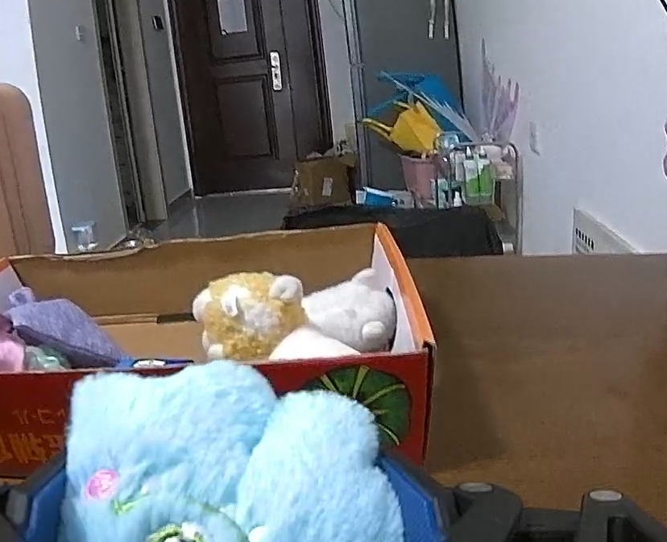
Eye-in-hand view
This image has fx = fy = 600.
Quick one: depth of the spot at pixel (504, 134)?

That's 83.4 in.

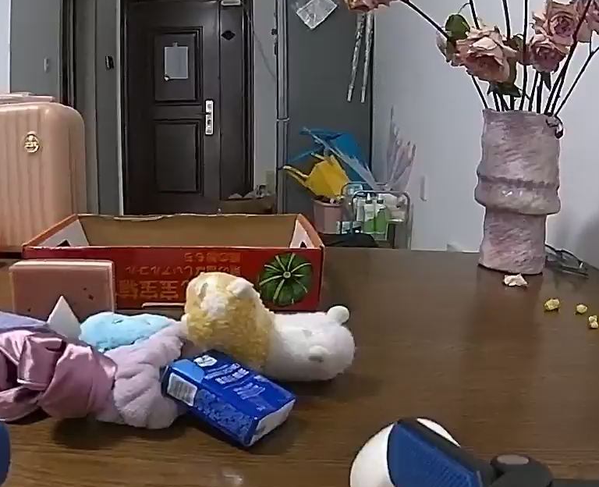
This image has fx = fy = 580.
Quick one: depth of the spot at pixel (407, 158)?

That's 95.6 in.

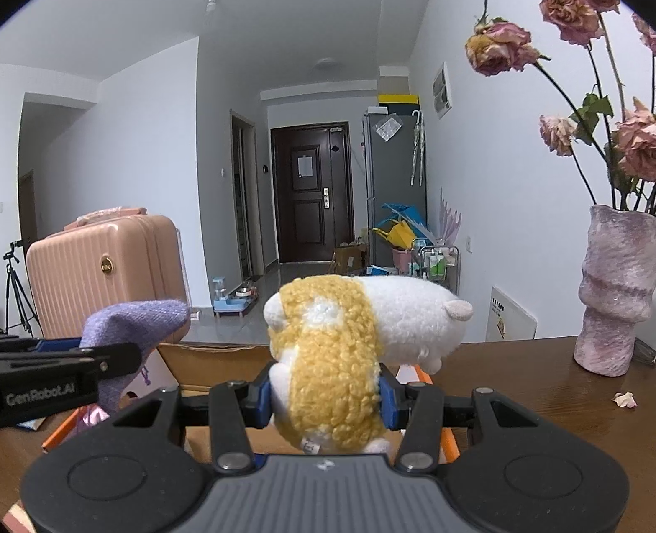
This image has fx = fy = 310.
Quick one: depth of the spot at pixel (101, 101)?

That's 91.7 in.

